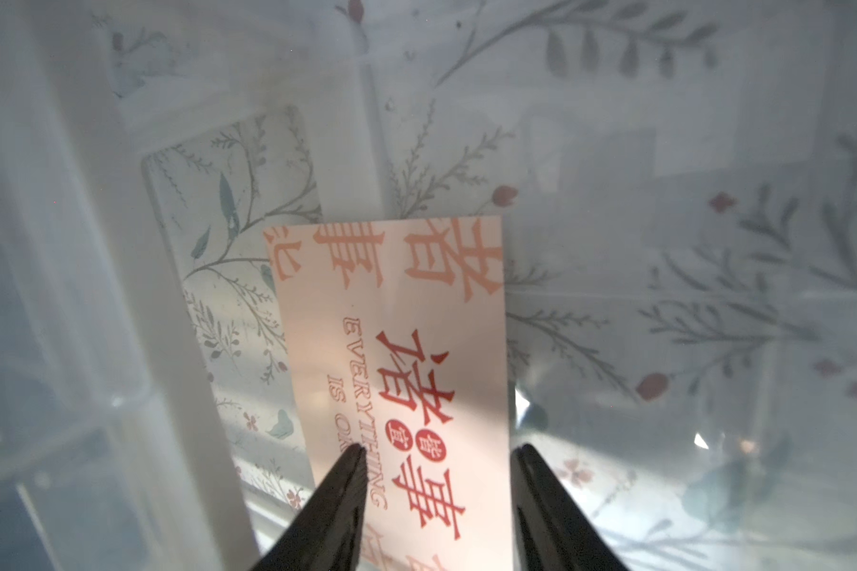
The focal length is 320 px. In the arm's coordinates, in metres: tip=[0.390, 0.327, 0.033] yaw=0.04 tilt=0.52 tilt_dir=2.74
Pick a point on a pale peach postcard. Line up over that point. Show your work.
Pale peach postcard: at (392, 292)
Where the gripper would land: (462, 435)
Offset right in the image: about -0.026 m
Offset up in the image: about 0.042 m
Image right, in the arm's axes = (cos(yaw), sin(yaw)) = (cos(0.04), sin(0.04)) = (0.999, 0.040)
Image up, in the arm's axes = (-sin(yaw), cos(yaw)) = (-0.040, 0.999)
Move = offset right * image right + offset up * image up = -0.026 * (0.999, 0.040) + 0.042 * (-0.040, 0.999) = (-0.028, 0.041) m
Target = tip + move = (0.390, 0.327) + (-0.028, 0.041) = (0.362, 0.368) m
Length of the move = sqrt((-0.028)^2 + 0.041^2) = 0.050 m
Lined up to begin with (within 0.02 m)? 0.050 >= 0.02, so no
